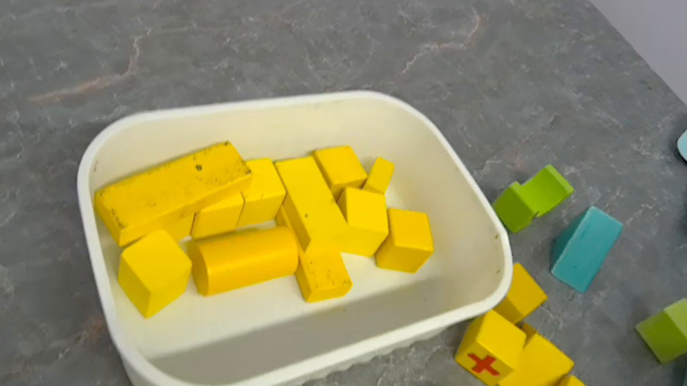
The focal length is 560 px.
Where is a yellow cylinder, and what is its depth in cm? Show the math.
Pixel: (243, 259)
Edges: (193, 270), (296, 247)
Apparent size = sqrt((296 - 193)**2 + (270 - 247)**2) = 106 px
True size ~ 6.4 cm
Distance = focal length * true size / apparent size = 560 * 6.4 / 106 = 33.8 cm
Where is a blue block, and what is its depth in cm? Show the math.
Pixel: (581, 245)
Edges: (561, 280), (602, 212)
Apparent size = sqrt((602 - 561)**2 + (280 - 212)**2) = 79 px
True size ~ 5.8 cm
Distance = focal length * true size / apparent size = 560 * 5.8 / 79 = 41.1 cm
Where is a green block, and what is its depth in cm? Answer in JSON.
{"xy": [675, 332], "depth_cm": 40.0}
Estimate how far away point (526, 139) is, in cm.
52.8
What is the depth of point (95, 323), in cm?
31.7
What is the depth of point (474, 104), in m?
0.539
